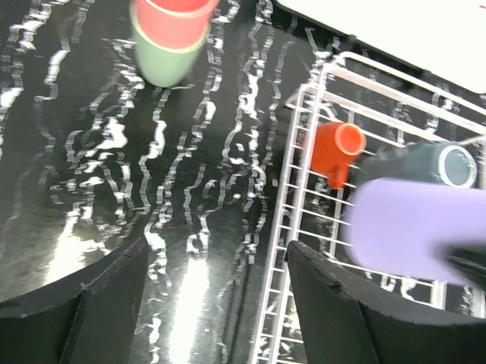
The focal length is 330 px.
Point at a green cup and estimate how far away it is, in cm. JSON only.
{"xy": [165, 66], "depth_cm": 36.0}
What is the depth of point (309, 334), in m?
0.115
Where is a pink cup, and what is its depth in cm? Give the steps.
Location: (174, 24)
Opposite edges: (138, 24), (208, 24)
Apparent size = 208 - 138 = 70 px
Real size: about 6.7 cm
Distance = focal length * real size / apparent size = 330 * 6.7 / 70 = 31.6 cm
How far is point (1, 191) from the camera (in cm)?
36.6
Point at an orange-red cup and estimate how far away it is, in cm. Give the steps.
Location: (340, 142)
Opposite edges: (321, 173), (348, 123)
Apparent size = sqrt((348 - 321)^2 + (173 - 123)^2) = 57 px
Real size: about 6.7 cm
Distance = focal length * real size / apparent size = 330 * 6.7 / 57 = 38.8 cm
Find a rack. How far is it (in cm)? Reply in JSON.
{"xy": [402, 113], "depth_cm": 53.4}
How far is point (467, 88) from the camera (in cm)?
55.0
